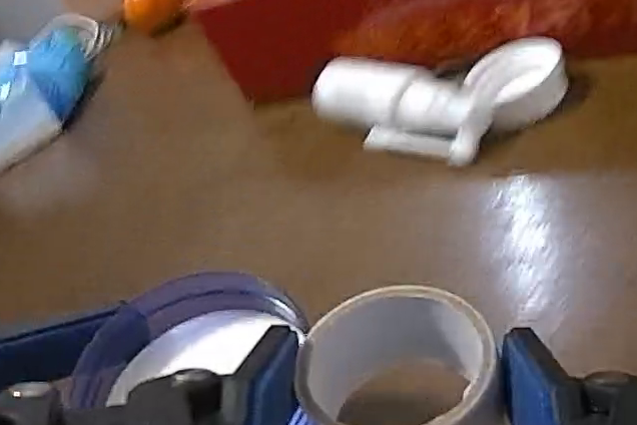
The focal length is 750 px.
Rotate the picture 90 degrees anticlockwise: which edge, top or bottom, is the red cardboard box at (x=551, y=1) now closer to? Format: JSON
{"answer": "top"}

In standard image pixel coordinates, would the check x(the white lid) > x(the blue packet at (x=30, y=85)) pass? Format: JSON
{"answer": "yes"}

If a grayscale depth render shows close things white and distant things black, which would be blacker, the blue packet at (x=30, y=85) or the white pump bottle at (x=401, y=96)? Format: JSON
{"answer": "the blue packet"}

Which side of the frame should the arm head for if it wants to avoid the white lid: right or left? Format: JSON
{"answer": "left"}

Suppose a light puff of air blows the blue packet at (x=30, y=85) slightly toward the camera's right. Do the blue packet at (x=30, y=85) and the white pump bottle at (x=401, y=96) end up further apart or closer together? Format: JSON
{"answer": "closer together"}

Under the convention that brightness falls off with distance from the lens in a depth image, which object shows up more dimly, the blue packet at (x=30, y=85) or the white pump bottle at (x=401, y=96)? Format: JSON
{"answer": "the blue packet"}

